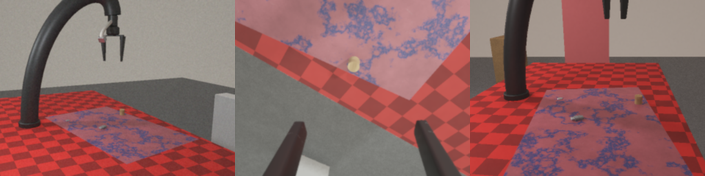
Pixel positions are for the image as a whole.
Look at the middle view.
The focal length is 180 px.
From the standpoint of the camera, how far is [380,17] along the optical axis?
1.098ft

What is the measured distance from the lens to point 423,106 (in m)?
0.453

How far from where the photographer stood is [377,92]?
0.436 meters

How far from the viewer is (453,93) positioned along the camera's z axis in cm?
42.6

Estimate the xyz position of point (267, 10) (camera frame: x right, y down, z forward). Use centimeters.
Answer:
(-16.0, -14.7, 33.9)

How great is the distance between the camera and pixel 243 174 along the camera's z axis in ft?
6.505

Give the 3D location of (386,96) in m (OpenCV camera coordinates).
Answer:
(0.086, 0.021, 0.441)

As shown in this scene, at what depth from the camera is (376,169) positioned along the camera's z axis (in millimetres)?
1825

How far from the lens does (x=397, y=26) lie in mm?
343

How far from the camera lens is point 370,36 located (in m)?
0.356

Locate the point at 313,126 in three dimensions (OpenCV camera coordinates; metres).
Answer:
(-0.320, 0.324, 1.508)

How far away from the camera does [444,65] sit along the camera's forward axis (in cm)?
38.4
